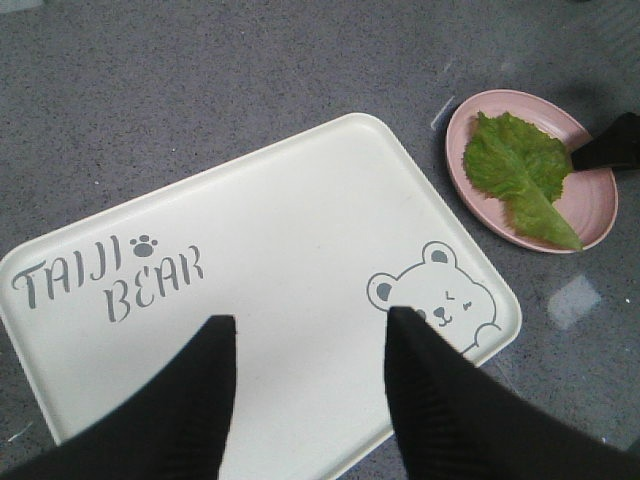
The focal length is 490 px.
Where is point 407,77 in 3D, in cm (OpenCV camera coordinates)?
(11.5, -16.4, 57.6)

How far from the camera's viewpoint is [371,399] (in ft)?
1.312

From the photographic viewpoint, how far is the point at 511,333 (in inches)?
17.70

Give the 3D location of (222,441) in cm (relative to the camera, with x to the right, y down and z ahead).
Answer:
(-1.8, 4.7, 10.5)

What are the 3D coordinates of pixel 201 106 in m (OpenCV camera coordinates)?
(-0.106, -0.112, 0.492)

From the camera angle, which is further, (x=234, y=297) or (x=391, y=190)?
(x=391, y=190)

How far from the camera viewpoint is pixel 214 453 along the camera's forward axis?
0.098m

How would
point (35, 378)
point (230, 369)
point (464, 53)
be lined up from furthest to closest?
point (464, 53), point (35, 378), point (230, 369)

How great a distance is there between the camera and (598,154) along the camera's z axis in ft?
1.717

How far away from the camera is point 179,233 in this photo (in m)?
0.422

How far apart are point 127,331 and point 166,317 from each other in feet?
0.097

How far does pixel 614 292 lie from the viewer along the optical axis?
0.512 meters

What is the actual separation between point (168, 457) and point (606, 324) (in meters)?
0.533

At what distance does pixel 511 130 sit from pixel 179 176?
1.164 ft

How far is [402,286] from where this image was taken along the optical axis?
1.481ft

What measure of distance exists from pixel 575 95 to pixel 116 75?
0.547 m

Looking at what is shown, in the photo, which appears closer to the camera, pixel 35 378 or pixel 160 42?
pixel 35 378

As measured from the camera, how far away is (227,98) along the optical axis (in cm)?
50.4

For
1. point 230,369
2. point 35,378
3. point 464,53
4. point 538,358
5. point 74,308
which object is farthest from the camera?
point 464,53

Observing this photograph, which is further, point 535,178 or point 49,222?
point 535,178

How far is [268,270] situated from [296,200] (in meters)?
0.075

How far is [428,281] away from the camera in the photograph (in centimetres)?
46.1

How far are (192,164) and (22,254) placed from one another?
15.6 cm
